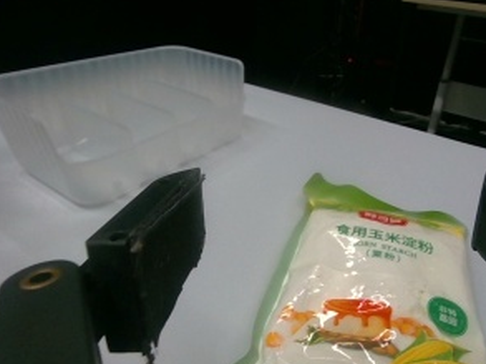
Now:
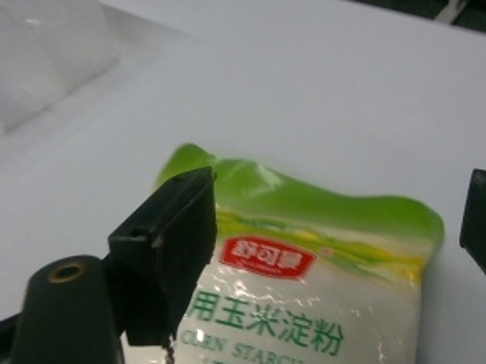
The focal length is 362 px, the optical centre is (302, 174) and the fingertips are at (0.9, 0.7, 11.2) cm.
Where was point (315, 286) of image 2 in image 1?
[413, 229]
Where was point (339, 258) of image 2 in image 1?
[420, 222]
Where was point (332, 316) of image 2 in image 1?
[426, 240]
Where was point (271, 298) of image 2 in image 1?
[392, 231]
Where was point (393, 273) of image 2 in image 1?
[451, 231]
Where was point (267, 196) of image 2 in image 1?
[368, 202]
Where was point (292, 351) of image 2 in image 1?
[410, 249]
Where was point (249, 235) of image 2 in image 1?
[369, 211]
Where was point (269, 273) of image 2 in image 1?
[387, 223]
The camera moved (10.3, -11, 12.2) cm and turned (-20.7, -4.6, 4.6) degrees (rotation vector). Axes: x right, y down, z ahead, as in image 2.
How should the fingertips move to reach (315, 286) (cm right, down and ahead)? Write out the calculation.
In image 1: (413, 229)
Lens distortion: small
Corrected for the turn = (413, 229) rotated by (20.7, 4.6, -4.6) degrees = (447, 86)
Parallax in y = 86 - 286 = -200 px
Pixels from centre = 86 - 174 = -88 px
Depth = (focal length * move down - pixels from centre * move ahead) / parallax = (362 * (-11) - (-88) * 12.2) / (-200) = (-3982 - (-1073.6)) / (-200) = -2908.4 / (-200) = 14.5 cm
Right of the camera = (x - centre x) * depth / focal length = (315 - 302) * 14.5 / 362 = 0.5 cm
Down from the camera = (y - centre y) * depth / focal length = (286 - 174) * 14.5 / 362 = 4.5 cm
From the fingertips = (right, down, depth) - fingertips = (0.5, 4.5, 14.5) - (0.9, 0.7, 11.2) = (-0.4, 3.8, 3.3) cm
If I closed now, would that point be between the fingertips? no
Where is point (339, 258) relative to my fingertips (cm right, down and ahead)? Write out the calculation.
In image 1: (420, 222)
Lens distortion: small
Corrected for the turn = (420, 222) rotated by (20.7, 4.6, -4.6) degrees = (455, 77)
Parallax in y = 77 - 258 = -181 px
Pixels from centre = 77 - 174 = -97 px
Depth = (focal length * move down - pixels from centre * move ahead) / parallax = (362 * (-11) - (-97) * 12.2) / (-181) = (-3982 - (-1183.4)) / (-181) = -2798.6 / (-181) = 15.5 cm
Right of the camera = (x - centre x) * depth / focal length = (339 - 302) * 15.5 / 362 = 1.6 cm
Down from the camera = (y - centre y) * depth / focal length = (258 - 174) * 15.5 / 362 = 3.6 cm
From the fingertips = (right, down, depth) - fingertips = (1.6, 3.6, 15.5) - (0.9, 0.7, 11.2) = (0.7, 2.9, 4.3) cm
If I closed now, would that point be between the fingertips? no
